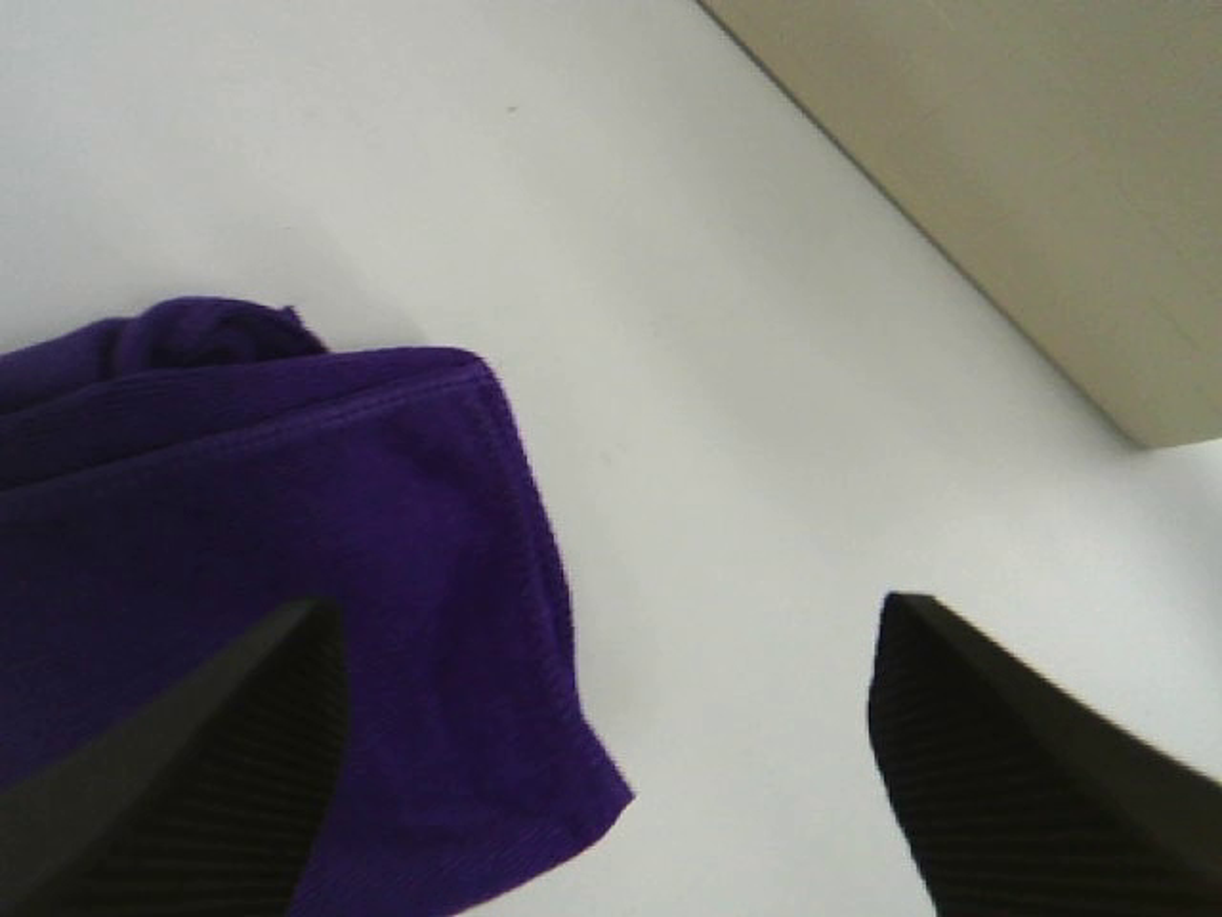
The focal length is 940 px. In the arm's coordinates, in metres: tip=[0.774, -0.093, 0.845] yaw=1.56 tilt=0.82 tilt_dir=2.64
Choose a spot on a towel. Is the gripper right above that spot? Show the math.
Towel: at (251, 497)
Where the gripper would land: (361, 701)
Offset right in the image ≈ -0.030 m
Offset up in the image ≈ 0.045 m
Image right, in the arm's axes = (cos(yaw), sin(yaw)) = (cos(1.56), sin(1.56)) = (0.011, 1.000)
Image up, in the arm's axes = (-sin(yaw), cos(yaw)) = (-1.000, 0.011)
Move = offset right × image right + offset up × image up = -0.030 × (0.011, 1.000) + 0.045 × (-1.000, 0.011) = (-0.045, -0.030) m
Target = tip + move = (0.774, -0.093) + (-0.045, -0.030) = (0.729, -0.123) m
Length of the move = √((-0.045)² + (-0.030)²) = 0.054 m
Lined up (within 0.02 m)? 0.054 ≥ 0.02, so no
